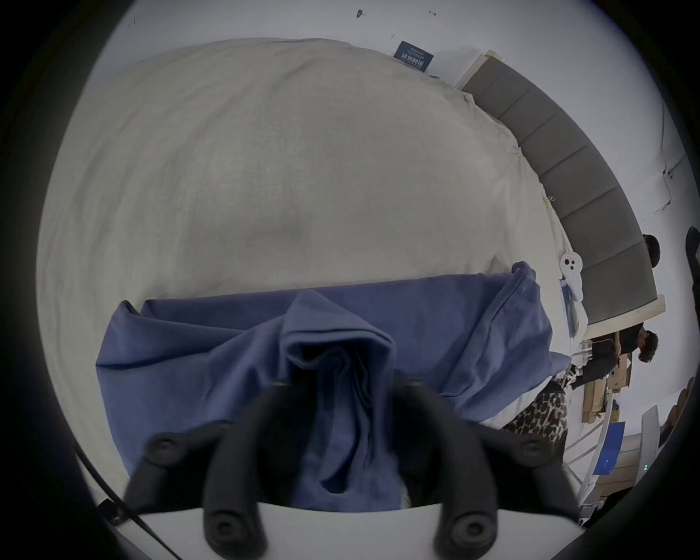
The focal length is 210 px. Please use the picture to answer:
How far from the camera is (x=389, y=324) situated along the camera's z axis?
152 mm

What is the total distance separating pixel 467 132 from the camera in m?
0.34

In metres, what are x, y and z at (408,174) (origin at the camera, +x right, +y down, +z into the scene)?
(0.068, -0.125, 0.215)

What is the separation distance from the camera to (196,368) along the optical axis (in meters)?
0.10

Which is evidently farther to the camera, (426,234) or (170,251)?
(426,234)

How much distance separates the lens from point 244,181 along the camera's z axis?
14.5 centimetres

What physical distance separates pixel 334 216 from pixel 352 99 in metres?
0.23

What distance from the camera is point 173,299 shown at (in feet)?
0.35

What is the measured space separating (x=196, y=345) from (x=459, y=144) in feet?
1.54

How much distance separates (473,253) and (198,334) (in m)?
0.28

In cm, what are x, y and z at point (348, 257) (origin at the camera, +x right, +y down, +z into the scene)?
(-0.2, -1.8, 16.1)

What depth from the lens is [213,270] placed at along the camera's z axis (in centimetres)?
12.2

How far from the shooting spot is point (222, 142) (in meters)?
0.14

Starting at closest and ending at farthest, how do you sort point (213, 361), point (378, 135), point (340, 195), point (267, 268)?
point (213, 361)
point (267, 268)
point (340, 195)
point (378, 135)

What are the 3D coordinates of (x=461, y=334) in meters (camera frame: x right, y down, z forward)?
(0.100, 0.049, 0.165)

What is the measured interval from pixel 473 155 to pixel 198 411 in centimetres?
51.9

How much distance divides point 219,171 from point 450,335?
0.25 m

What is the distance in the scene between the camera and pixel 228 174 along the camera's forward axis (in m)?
0.14

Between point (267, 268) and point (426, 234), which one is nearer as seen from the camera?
point (267, 268)

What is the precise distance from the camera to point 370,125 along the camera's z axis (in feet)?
0.73

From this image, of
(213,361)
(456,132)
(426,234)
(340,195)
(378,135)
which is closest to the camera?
(213,361)

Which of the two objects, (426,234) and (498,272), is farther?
(498,272)

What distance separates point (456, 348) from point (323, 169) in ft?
0.67
